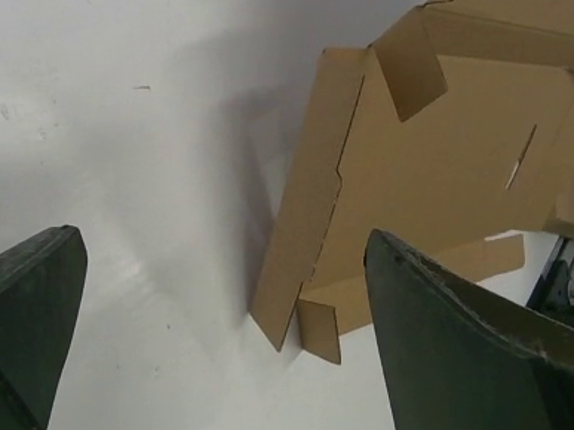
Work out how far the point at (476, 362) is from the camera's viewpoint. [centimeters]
8.0

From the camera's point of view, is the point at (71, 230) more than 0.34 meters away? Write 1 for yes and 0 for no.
0

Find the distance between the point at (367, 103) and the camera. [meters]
0.231

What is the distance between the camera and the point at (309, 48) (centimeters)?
34.4

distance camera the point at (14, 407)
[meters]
0.105

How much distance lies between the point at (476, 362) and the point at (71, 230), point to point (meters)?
0.098

